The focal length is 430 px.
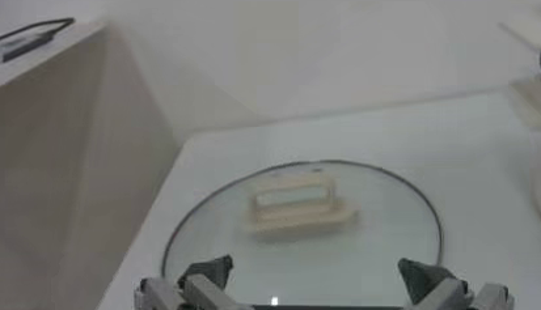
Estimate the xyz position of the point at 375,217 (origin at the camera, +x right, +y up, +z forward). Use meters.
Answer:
(0.109, -0.065, 0.438)

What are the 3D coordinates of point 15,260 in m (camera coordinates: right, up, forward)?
(-0.511, -0.213, 0.893)

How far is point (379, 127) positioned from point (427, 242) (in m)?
0.24

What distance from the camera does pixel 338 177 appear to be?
513 millimetres

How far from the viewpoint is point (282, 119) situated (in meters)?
0.69

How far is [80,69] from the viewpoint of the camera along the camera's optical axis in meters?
0.69

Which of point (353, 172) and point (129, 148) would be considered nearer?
point (353, 172)

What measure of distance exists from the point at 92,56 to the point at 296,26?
1.037 ft

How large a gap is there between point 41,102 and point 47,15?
144 millimetres

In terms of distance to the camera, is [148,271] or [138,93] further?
[138,93]

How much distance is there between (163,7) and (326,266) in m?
0.44

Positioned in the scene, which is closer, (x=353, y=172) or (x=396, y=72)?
(x=353, y=172)

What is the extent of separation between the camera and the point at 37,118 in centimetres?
73.6

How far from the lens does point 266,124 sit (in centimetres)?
68.5

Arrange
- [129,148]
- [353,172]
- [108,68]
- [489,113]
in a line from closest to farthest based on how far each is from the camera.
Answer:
[353,172]
[489,113]
[108,68]
[129,148]

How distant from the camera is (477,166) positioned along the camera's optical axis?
476 mm

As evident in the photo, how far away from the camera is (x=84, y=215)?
0.82 meters

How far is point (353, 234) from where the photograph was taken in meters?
0.42

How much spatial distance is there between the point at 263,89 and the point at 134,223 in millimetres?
361

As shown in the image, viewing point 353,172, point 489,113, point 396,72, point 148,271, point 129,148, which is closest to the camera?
point 148,271

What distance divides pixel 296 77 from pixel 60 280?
652 mm

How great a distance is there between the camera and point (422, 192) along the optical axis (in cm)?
45.8

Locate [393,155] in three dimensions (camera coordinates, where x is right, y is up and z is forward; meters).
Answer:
(0.156, 0.000, 0.534)
